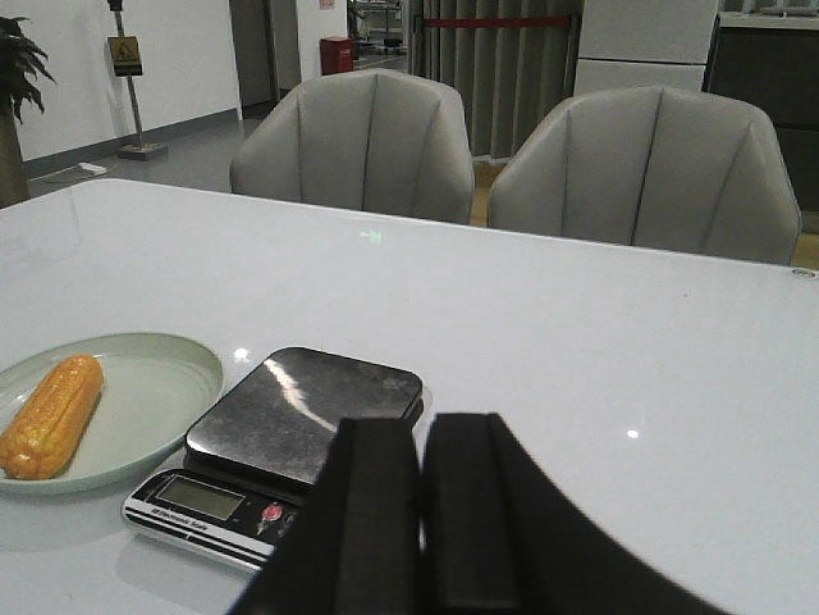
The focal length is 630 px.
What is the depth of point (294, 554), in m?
0.08
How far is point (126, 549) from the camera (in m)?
0.40
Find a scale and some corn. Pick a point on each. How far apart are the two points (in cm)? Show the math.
Scale: at (257, 447), depth ≈ 42.7 cm
Corn: at (41, 441), depth ≈ 42.8 cm
Difference across the image ≈ 14.5 cm
Depth difference = 42.8 − 42.7 = 0.1 cm
Total distance = √(difference across the image² + depth difference²) = √(14.5² + 0.1²) = 14.5 cm
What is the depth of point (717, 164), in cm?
103.6
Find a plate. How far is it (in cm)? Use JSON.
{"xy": [163, 378], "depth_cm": 55.3}
